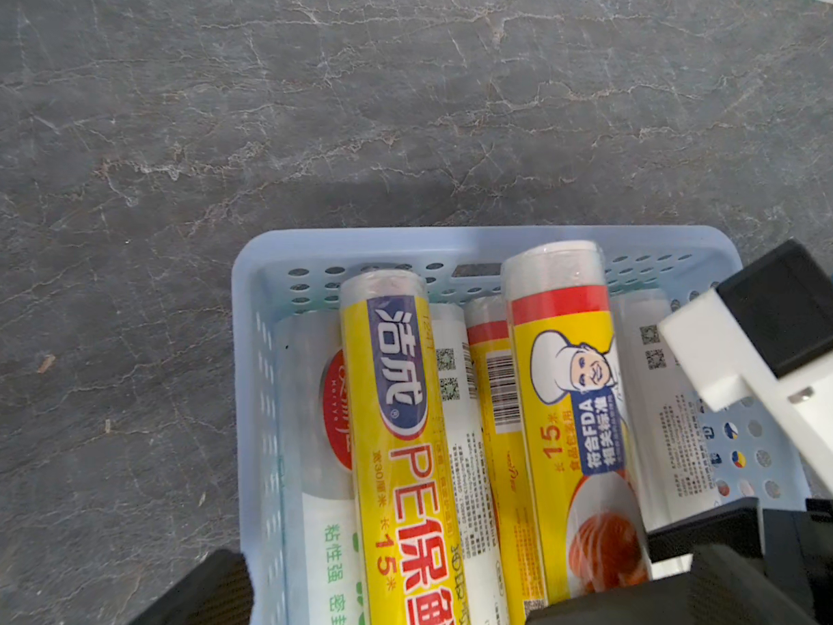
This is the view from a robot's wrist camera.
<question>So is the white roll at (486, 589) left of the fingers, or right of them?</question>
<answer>I'd say right.</answer>
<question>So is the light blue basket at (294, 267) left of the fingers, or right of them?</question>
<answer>I'd say left.</answer>
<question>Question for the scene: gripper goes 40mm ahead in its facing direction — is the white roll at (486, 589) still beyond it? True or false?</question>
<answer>True</answer>
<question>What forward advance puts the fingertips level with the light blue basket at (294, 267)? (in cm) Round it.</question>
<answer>Estimated 11cm.</answer>
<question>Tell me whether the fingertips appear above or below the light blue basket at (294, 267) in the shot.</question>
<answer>In the shot, the fingertips are below the light blue basket at (294, 267).</answer>
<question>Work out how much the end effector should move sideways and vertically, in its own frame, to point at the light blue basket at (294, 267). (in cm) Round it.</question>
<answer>You'd move 7cm left and 2cm up.</answer>
